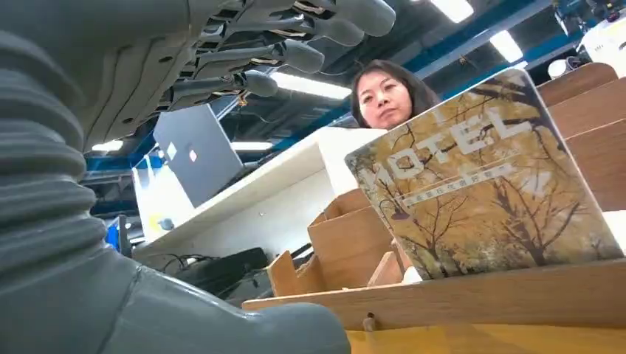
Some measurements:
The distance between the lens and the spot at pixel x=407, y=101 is 41 inches.
